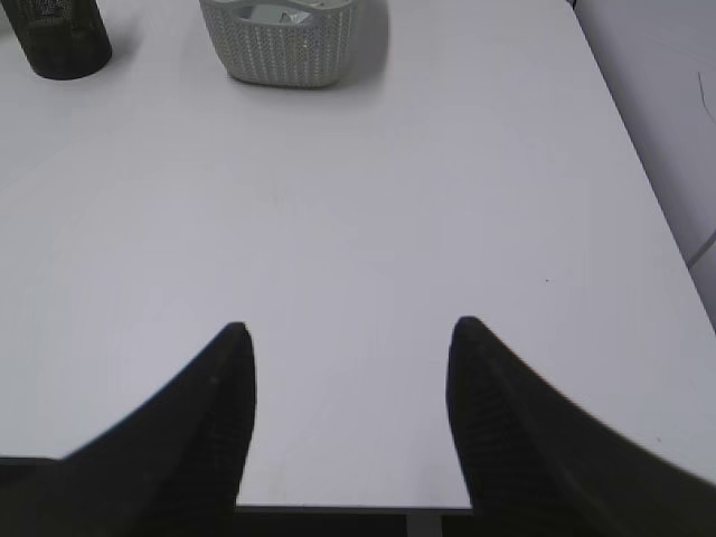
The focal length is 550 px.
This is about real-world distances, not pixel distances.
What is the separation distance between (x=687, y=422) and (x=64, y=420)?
1.218 feet

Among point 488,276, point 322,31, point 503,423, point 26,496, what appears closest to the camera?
point 26,496

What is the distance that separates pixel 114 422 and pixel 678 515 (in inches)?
12.90

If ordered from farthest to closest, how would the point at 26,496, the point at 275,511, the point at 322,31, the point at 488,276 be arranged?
the point at 322,31 → the point at 488,276 → the point at 275,511 → the point at 26,496

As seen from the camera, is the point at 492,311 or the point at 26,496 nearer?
the point at 26,496

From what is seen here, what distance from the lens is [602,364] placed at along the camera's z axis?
0.357 metres

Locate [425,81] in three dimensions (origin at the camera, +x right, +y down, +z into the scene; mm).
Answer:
(64, -166, 545)

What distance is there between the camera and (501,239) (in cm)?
42.0

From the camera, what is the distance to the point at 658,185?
1.582 ft

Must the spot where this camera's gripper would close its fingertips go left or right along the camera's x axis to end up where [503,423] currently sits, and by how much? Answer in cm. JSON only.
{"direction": "right", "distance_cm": 2.4}

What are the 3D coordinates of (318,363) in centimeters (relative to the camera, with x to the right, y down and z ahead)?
(-2.7, 7.3, 35.0)

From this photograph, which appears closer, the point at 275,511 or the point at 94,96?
the point at 275,511

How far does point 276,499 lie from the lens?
300mm

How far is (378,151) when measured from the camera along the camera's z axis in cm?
48.0

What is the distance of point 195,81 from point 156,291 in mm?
246

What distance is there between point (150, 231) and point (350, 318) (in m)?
0.168

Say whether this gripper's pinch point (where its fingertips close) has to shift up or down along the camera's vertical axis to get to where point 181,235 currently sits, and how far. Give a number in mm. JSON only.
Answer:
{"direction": "up", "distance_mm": 35}

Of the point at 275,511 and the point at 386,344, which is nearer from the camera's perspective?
the point at 275,511

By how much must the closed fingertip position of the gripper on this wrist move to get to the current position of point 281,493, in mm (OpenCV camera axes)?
(-42, 108, 180)

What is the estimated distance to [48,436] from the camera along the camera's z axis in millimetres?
316

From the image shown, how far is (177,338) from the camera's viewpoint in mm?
358

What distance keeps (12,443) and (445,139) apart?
15.26 inches

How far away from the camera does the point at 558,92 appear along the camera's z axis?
540 mm

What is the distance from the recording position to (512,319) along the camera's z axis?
0.376 metres

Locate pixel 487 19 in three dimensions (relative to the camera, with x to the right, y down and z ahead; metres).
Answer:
(0.142, -0.257, 0.620)

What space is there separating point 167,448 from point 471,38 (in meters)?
0.597

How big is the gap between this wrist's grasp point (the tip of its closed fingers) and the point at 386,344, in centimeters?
24.2
